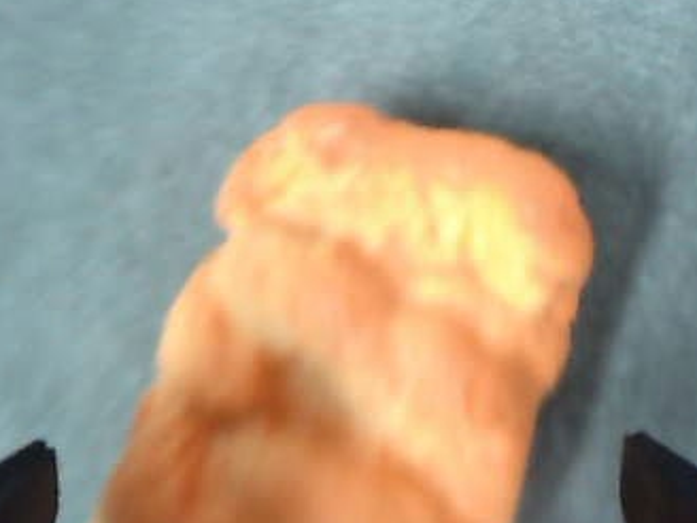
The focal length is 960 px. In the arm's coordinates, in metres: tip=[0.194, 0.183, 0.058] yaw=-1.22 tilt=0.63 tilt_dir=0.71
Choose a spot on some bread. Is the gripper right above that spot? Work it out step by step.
Bread: pixel (304, 519)
Spot straight below the gripper: (347, 469)
Offset right in the image ≈ -0.006 m
Offset up in the image ≈ -0.006 m
Image right, in the arm's axes = (cos(yaw), sin(yaw)) = (cos(-1.22), sin(-1.22)) = (0.344, -0.939)
Image up, in the arm's axes = (-sin(yaw), cos(yaw)) = (0.939, 0.344)
Move = offset right * image right + offset up * image up = -0.006 * (0.344, -0.939) + (-0.006) * (0.939, 0.344) = (-0.008, 0.004) m
New position = tip + move = (0.194, 0.183) + (-0.008, 0.004) = (0.186, 0.187) m
Distance to move = sqrt((-0.008)^2 + 0.004^2) = 0.009 m
Lined up (within 0.02 m)? 0.009 < 0.02, so yes
